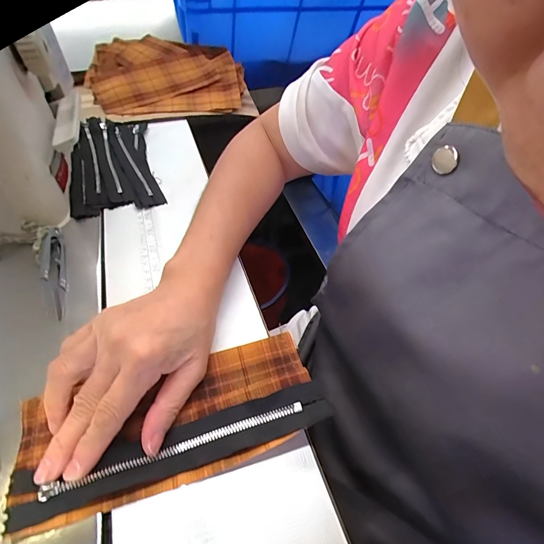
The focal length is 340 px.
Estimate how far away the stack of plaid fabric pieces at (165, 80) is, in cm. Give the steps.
Edge pixels: (85, 78), (243, 72)
True span ≈ 25.8 cm
Apparent span = √((243 - 85)² + (78 - 72)²) = 158 px
Distance = focal length × true span / apparent span = 340 × 25.8 / 158 = 55.5 cm
